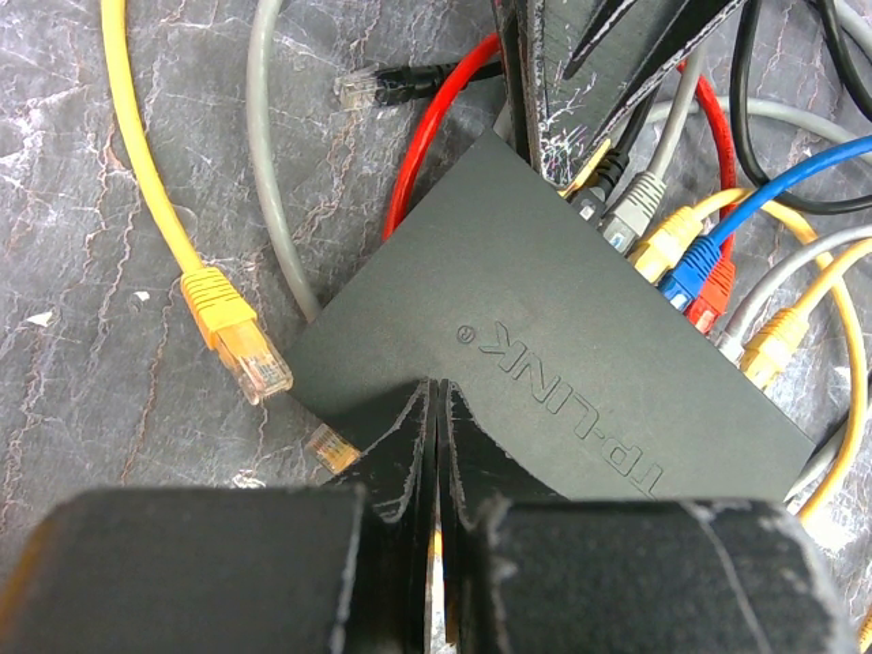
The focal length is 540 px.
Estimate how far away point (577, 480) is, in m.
0.164
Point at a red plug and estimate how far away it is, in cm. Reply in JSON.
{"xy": [703, 312], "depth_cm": 19.0}
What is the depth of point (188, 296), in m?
0.149
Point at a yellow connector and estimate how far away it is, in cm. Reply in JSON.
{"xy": [225, 319], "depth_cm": 14.2}
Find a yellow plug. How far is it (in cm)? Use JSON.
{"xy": [661, 248], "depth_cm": 18.3}
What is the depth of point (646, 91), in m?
0.152
